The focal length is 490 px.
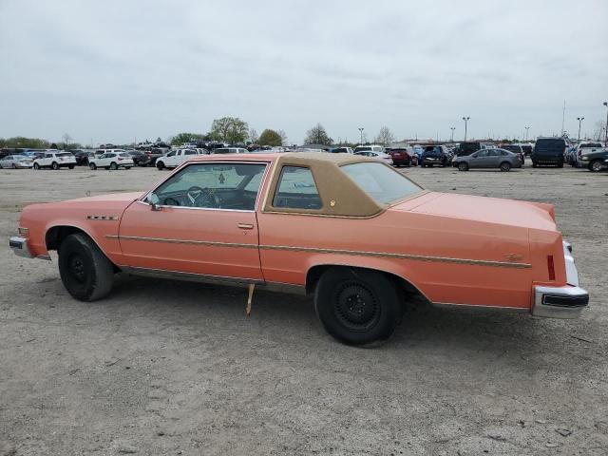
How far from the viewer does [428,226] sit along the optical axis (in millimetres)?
3490

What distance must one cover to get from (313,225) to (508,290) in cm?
148

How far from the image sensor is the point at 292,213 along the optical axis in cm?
395

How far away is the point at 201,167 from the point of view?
462 centimetres

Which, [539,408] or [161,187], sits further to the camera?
[161,187]

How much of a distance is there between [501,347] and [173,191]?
3183 millimetres

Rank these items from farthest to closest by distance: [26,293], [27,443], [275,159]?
[26,293] → [275,159] → [27,443]

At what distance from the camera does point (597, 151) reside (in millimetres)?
26891

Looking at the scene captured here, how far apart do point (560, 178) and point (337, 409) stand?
22977 millimetres

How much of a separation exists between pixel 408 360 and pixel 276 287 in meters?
1.20

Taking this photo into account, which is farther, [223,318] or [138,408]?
[223,318]

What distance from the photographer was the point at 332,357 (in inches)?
146

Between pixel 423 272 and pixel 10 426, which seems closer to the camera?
pixel 10 426

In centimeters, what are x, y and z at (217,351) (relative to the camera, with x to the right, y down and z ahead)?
(-68, 97, 386)

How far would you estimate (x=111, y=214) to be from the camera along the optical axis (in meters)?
4.79

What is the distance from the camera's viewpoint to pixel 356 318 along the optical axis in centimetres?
381

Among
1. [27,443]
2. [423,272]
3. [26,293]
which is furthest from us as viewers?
[26,293]

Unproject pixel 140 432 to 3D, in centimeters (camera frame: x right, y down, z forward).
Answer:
(-93, 116, 280)

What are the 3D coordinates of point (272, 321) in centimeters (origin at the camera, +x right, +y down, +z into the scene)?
(-29, 85, 448)

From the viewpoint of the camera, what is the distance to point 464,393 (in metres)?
3.17

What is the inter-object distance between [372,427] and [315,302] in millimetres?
1277

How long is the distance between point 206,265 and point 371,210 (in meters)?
1.57

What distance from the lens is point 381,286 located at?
366 cm
